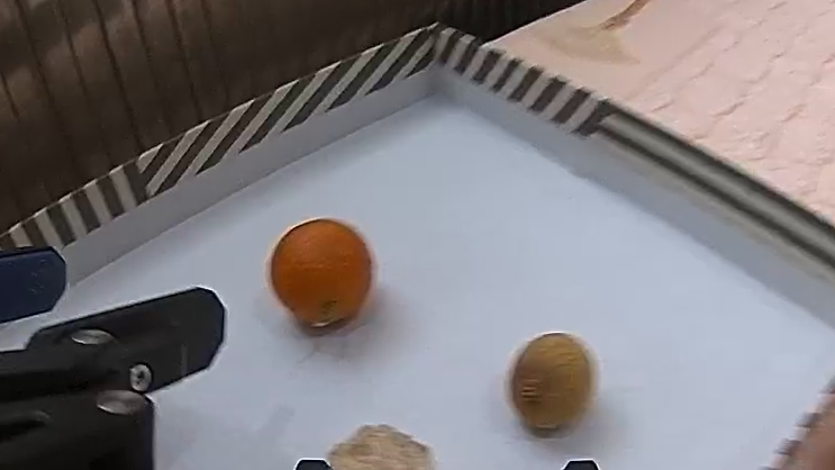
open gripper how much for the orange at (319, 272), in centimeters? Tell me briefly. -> The orange at (319, 272) is roughly 3.2 cm across.
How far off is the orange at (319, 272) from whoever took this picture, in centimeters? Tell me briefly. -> The estimated depth of the orange at (319, 272) from the camera is 20.1 cm.
